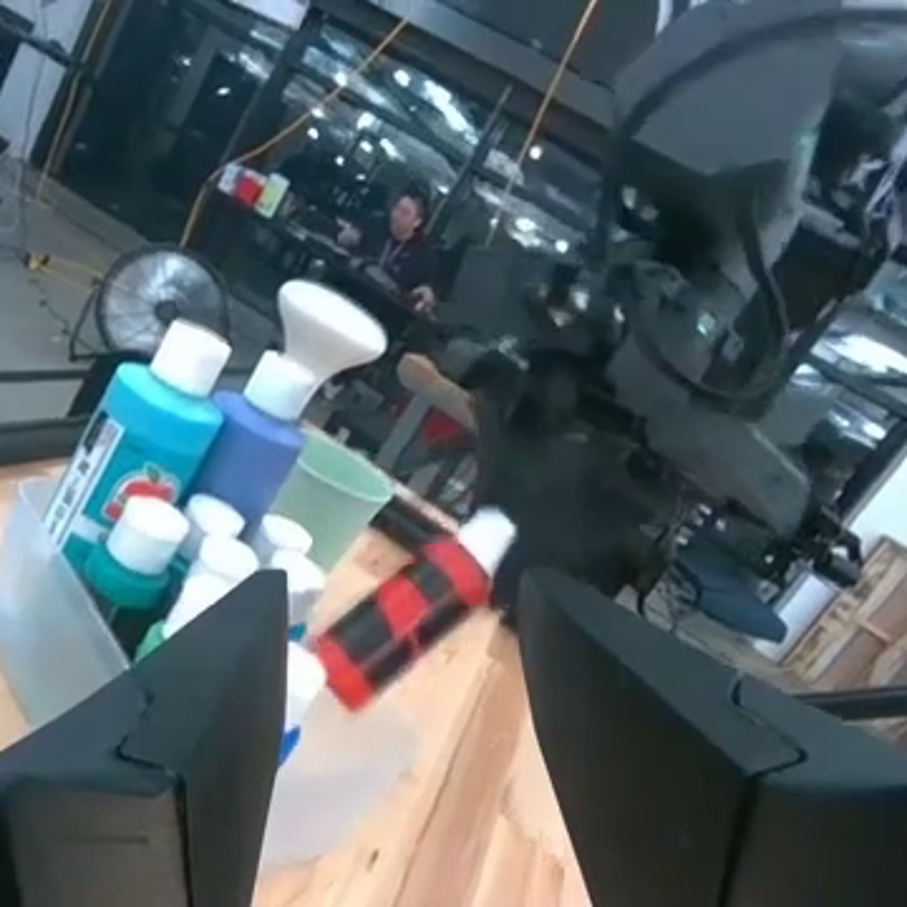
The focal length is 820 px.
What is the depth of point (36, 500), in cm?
35.7
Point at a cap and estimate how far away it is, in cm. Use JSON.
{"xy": [190, 361], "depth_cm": 33.6}
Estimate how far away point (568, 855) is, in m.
0.458
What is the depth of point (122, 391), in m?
0.332
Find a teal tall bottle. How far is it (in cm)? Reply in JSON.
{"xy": [154, 419], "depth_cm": 32.9}
